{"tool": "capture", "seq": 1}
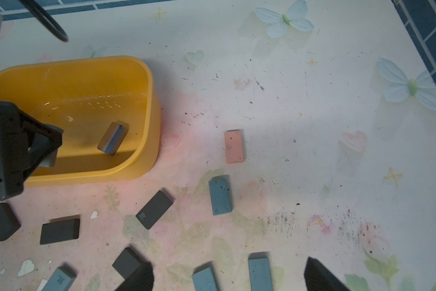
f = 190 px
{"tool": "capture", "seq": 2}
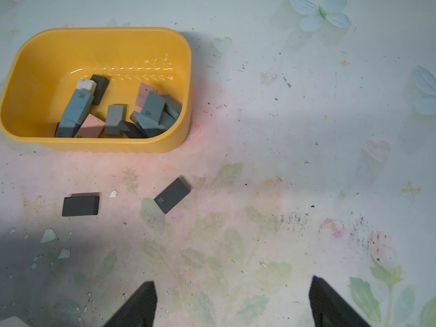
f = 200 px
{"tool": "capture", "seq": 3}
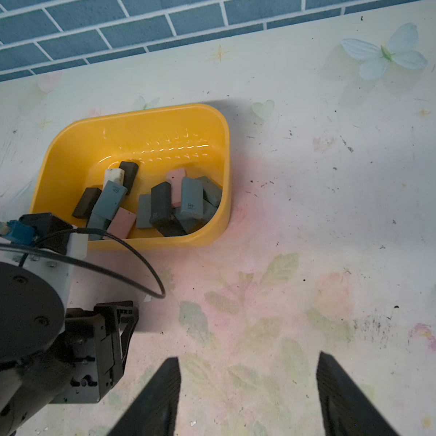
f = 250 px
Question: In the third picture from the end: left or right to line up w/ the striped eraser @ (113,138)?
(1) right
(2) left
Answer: (2) left

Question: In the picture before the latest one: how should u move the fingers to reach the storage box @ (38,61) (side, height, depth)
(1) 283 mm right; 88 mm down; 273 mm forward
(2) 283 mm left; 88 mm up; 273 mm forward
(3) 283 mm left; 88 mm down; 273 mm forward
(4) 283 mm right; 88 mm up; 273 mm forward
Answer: (2) 283 mm left; 88 mm up; 273 mm forward

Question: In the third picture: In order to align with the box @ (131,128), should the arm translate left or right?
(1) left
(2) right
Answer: (1) left

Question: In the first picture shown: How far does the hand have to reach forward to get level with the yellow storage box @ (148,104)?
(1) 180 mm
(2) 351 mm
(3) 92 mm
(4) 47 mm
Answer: (1) 180 mm

